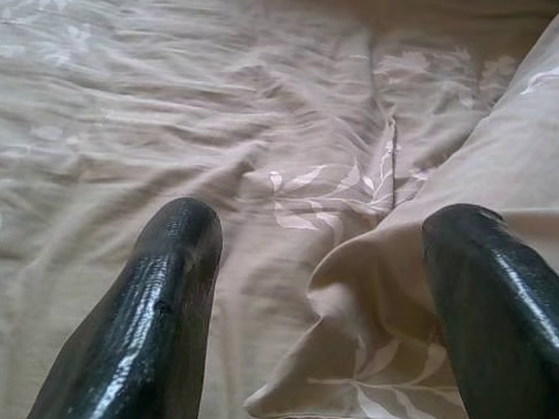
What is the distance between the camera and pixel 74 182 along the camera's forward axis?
1.143ft

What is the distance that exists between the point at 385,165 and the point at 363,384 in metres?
0.186

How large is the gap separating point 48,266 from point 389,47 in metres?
0.384

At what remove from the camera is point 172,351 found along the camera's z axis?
0.207 feet

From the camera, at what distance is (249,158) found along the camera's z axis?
38.0 cm

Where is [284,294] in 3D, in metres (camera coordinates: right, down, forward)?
(0.004, 0.057, 0.316)

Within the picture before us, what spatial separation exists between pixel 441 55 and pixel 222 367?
392mm

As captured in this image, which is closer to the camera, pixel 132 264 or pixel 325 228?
pixel 132 264

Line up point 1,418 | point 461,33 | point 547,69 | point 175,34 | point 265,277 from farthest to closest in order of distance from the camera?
point 461,33
point 175,34
point 547,69
point 265,277
point 1,418

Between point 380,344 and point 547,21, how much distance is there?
1.526 feet

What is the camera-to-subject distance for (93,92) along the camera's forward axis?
0.401 metres

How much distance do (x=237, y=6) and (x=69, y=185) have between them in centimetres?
27.1

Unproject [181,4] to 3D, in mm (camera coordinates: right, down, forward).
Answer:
(-103, -216, 483)

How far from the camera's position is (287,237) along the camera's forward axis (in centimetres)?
34.1

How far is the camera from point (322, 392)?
0.904ft

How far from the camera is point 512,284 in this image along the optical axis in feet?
0.225

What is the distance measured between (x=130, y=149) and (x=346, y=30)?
0.266 meters

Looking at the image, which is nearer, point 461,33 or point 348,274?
point 348,274

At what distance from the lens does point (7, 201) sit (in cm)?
33.3

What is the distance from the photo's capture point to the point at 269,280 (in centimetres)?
32.1

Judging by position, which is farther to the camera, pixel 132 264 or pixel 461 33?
pixel 461 33

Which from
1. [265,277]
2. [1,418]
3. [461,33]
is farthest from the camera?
[461,33]

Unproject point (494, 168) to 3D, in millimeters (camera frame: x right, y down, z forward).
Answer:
(145, -27, 307)
